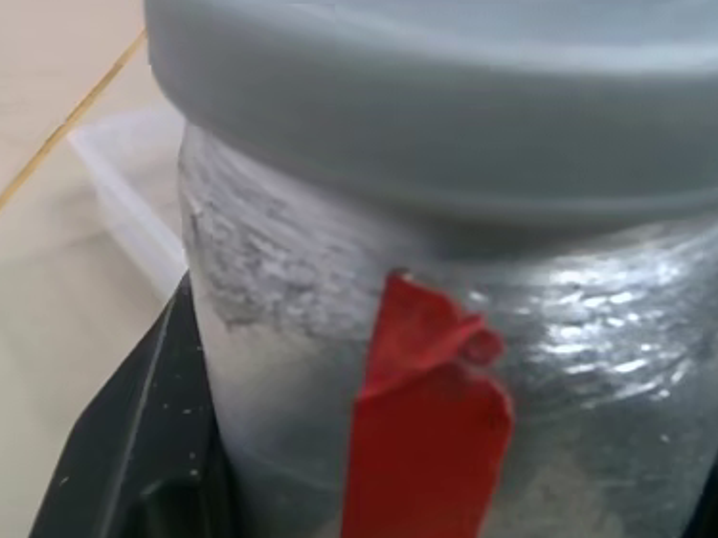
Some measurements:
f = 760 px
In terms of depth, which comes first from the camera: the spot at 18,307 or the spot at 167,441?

the spot at 167,441

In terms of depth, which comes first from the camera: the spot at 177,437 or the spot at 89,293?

the spot at 177,437

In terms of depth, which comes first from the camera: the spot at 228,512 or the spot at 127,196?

the spot at 228,512

